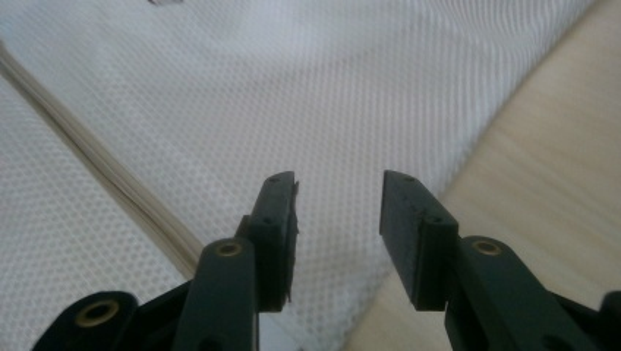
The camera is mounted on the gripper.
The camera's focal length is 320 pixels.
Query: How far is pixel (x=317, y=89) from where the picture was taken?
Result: 0.208 m.
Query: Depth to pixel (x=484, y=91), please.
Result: 0.200 m.
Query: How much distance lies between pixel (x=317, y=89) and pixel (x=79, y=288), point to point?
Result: 0.171 m.
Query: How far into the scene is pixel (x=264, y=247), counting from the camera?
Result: 0.075 m.
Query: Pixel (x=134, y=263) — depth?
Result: 0.159 m.
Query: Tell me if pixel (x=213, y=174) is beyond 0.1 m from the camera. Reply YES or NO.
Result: YES.
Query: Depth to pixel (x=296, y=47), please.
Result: 0.224 m.
